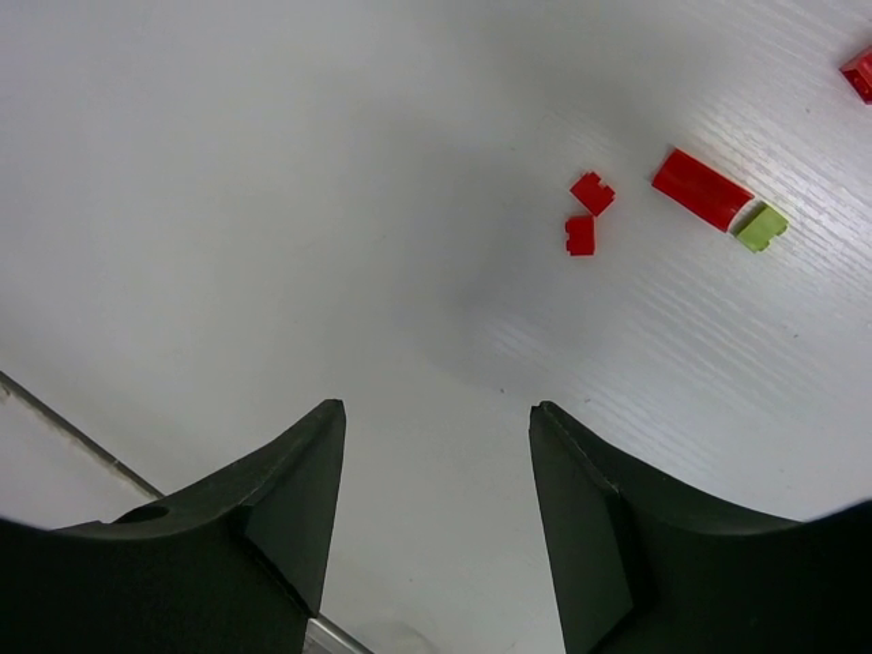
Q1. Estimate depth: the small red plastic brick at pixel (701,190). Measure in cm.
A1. Its depth is about 20.2 cm.

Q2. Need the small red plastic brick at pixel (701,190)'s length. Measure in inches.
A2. 1.3 in.

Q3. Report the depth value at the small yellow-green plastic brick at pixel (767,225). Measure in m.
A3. Approximately 0.200 m.

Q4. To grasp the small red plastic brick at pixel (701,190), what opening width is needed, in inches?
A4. It's about 0.6 in across.

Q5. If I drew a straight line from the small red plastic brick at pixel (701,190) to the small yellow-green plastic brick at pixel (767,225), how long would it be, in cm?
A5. Roughly 2.8 cm.

